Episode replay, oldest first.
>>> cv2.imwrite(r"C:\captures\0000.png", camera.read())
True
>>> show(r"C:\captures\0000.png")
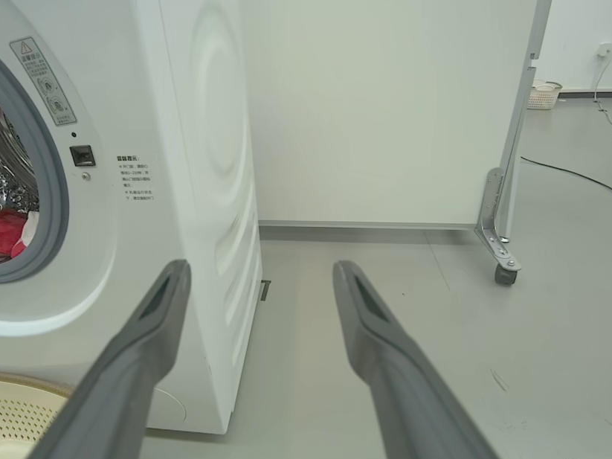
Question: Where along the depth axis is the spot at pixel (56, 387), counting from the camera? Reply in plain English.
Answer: In this image, the depth of the spot at pixel (56, 387) is roughly 444 mm.

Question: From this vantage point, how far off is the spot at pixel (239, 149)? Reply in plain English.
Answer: Seen from the camera, the spot at pixel (239, 149) lies at a depth of 597 mm.

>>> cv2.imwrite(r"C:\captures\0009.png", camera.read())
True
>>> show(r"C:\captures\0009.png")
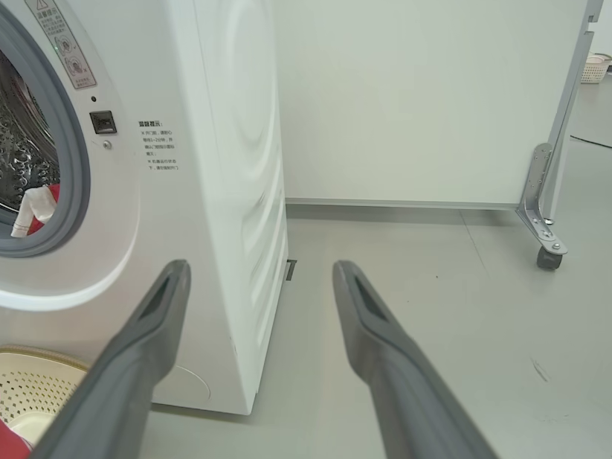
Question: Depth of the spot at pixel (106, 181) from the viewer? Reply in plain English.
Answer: Along the camera's viewing axis, the spot at pixel (106, 181) is 343 mm out.

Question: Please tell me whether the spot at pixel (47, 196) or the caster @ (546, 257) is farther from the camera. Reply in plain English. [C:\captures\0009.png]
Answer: Of the spot at pixel (47, 196) and the caster @ (546, 257), the more remote from the camera is the caster @ (546, 257).

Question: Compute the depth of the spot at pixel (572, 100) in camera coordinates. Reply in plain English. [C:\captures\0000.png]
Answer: The picture puts the spot at pixel (572, 100) at a depth of 2547 mm.

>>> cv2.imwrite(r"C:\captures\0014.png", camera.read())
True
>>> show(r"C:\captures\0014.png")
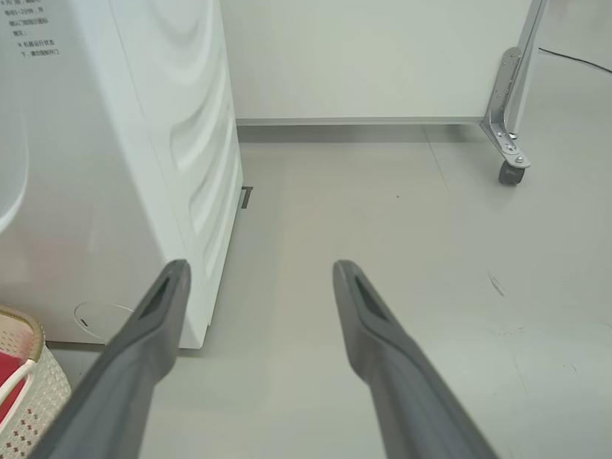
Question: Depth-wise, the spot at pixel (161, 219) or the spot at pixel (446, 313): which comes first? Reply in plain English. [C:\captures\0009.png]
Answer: Between the spot at pixel (161, 219) and the spot at pixel (446, 313), the one that comes first in depth is the spot at pixel (161, 219).

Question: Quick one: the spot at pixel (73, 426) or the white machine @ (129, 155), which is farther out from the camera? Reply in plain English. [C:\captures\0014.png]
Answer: Of the white machine @ (129, 155) and the spot at pixel (73, 426), the one with the larger depth is the white machine @ (129, 155).

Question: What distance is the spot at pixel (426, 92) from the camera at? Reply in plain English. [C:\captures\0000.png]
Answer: The spot at pixel (426, 92) appears at a camera distance of 850 mm.

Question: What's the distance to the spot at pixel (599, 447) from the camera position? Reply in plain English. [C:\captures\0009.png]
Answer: As far as I can tell, the spot at pixel (599, 447) is 542 mm from the camera.

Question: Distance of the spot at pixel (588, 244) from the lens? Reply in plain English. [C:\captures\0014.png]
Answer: The z-distance from the camera to the spot at pixel (588, 244) is 721 mm.

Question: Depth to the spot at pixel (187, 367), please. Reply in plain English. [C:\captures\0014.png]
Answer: The spot at pixel (187, 367) sits 487 mm from the camera.

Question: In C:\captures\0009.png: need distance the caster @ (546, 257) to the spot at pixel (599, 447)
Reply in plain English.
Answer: The distance of the caster @ (546, 257) from the spot at pixel (599, 447) is about 420 mm.

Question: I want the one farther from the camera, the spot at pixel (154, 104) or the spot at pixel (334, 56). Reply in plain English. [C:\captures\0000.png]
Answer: Looking at the spot at pixel (154, 104) and the spot at pixel (334, 56), the one further back is the spot at pixel (334, 56).

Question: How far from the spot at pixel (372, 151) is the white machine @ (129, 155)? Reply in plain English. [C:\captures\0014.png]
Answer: Going straight from the white machine @ (129, 155) to the spot at pixel (372, 151) covers 734 mm.

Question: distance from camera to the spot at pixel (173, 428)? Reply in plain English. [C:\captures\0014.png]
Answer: The camera is separated from the spot at pixel (173, 428) by 426 mm.

